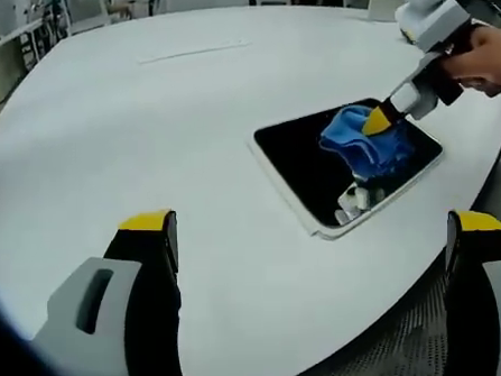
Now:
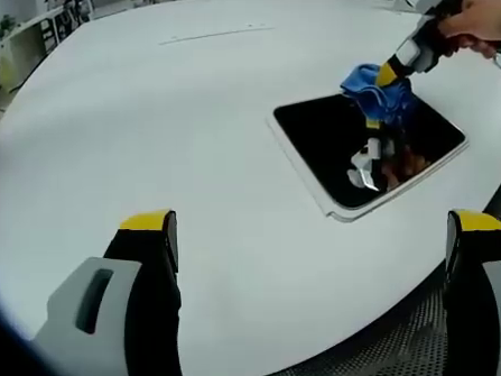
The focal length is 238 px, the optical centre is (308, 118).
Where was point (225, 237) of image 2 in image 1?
[218, 261]
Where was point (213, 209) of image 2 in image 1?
[203, 234]
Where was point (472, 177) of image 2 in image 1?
[450, 188]
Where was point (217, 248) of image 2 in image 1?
[211, 272]
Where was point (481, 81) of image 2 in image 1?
hidden
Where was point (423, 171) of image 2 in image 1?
[401, 186]
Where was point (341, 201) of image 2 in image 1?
[324, 221]
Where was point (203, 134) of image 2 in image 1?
[187, 159]
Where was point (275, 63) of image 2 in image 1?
[253, 83]
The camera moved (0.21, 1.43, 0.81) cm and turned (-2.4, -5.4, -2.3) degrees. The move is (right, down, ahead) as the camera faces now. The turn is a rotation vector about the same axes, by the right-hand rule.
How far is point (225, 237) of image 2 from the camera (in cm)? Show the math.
Same point in image 1: (218, 261)
Lens distortion: too large to triangulate
Depth: about 16.5 cm
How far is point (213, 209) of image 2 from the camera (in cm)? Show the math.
Same point in image 1: (203, 234)
Lens distortion: too large to triangulate
Depth: about 18.4 cm
